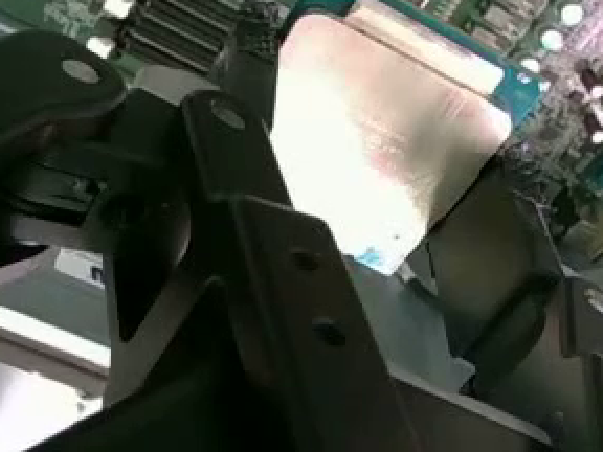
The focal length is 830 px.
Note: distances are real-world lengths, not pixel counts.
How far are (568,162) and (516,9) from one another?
7.9cm

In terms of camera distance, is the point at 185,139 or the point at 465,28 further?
the point at 465,28

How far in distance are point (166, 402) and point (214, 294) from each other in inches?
0.69

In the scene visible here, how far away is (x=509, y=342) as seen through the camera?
12.6 centimetres

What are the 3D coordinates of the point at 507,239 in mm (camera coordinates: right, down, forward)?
(34, 2, 137)

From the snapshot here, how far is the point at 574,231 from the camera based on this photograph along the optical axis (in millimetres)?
352

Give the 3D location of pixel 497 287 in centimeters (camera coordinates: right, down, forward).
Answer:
(3.2, 1.0, 13.4)

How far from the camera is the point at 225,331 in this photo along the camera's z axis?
87mm

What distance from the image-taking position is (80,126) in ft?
0.323

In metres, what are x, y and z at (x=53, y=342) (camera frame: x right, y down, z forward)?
(-0.065, 0.030, 0.222)

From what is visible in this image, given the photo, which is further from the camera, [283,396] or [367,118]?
[367,118]

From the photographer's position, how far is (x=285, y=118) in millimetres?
145

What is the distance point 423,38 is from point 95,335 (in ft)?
0.430

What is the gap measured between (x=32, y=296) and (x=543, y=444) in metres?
0.167

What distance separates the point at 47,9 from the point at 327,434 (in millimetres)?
293

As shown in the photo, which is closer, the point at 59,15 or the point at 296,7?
the point at 296,7

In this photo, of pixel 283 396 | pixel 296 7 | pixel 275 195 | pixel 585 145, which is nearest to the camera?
pixel 283 396

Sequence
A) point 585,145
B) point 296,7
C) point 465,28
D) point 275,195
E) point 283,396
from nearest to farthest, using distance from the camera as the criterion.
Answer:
point 283,396 → point 275,195 → point 296,7 → point 465,28 → point 585,145

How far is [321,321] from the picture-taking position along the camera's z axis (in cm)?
7.9

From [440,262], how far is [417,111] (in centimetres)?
2.9

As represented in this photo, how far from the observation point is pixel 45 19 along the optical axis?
0.326 m

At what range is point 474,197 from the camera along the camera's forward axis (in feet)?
0.498

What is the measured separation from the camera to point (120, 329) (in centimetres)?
10.6
